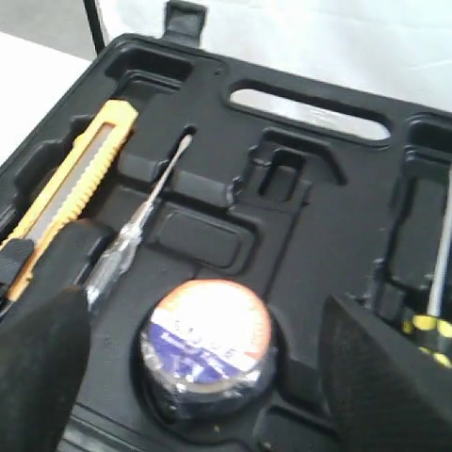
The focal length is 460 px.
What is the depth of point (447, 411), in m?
0.066
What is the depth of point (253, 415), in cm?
18.0
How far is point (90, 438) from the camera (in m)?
0.167
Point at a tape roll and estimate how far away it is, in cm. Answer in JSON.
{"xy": [206, 350], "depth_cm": 17.6}
